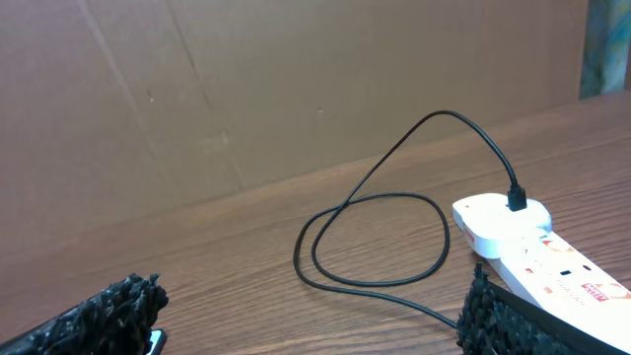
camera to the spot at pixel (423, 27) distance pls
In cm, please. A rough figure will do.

54 cm

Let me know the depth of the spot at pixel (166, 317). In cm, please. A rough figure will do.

38 cm

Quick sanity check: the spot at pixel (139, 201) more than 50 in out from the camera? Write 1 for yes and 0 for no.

0

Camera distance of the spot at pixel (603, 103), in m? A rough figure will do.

0.55 m

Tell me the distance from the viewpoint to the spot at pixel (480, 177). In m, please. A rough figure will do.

0.46 m

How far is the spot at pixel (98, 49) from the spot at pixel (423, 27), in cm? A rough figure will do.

56 cm

